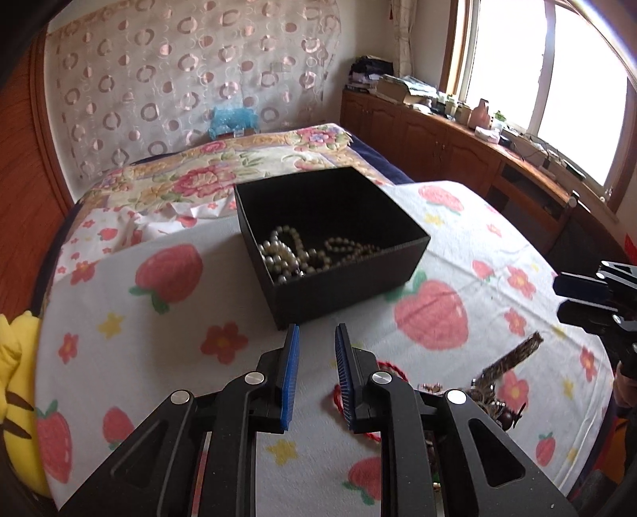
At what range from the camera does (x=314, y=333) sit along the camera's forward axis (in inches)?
7.03

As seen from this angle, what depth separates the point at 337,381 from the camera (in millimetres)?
155

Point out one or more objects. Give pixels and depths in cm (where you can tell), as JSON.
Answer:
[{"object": "open black cardboard box", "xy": [331, 243], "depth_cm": 23.8}, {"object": "furry tassel", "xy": [511, 358], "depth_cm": 12.1}, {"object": "floral quilt", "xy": [223, 167], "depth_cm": 94.4}, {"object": "yellow plush toy", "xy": [16, 370]}, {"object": "red twisted cord bracelet", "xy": [385, 367]}]

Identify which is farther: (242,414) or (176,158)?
(176,158)

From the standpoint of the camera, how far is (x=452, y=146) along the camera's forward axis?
112.9 cm

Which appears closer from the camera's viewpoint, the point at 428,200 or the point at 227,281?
the point at 227,281

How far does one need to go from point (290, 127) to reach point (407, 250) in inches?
80.49

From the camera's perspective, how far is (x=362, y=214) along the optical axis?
0.246 metres

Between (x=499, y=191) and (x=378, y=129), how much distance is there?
1.034 metres

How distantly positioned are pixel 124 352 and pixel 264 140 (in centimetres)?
122.2

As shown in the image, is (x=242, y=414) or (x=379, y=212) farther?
(x=379, y=212)

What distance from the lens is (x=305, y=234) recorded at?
249 mm

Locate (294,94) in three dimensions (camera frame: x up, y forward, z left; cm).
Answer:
(142.5, 160.0, 18.8)

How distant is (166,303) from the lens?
0.602 ft

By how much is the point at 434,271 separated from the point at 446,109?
1769 mm

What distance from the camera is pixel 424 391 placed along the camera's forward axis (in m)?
0.151

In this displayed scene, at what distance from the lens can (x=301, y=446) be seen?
0.405 feet

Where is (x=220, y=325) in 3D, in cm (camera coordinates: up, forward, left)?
(-4.2, 17.6, 7.6)
